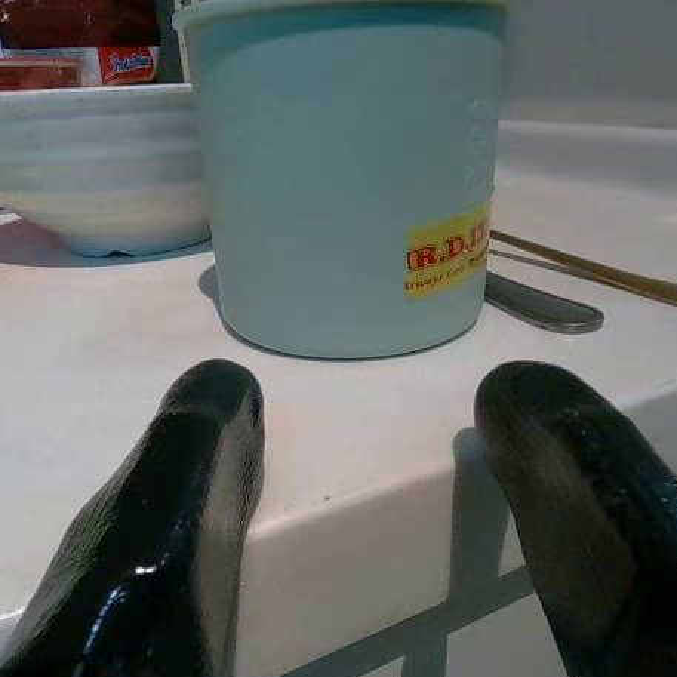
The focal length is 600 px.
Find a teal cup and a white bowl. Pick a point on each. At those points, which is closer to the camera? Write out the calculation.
Teal cup: at (350, 111), depth ~ 12.9 cm
White bowl: at (97, 163), depth ~ 22.0 cm
Depths: 12.9 < 22.0
Answer: teal cup
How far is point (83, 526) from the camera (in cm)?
7.1
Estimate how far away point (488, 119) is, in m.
0.142
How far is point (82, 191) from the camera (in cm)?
23.0
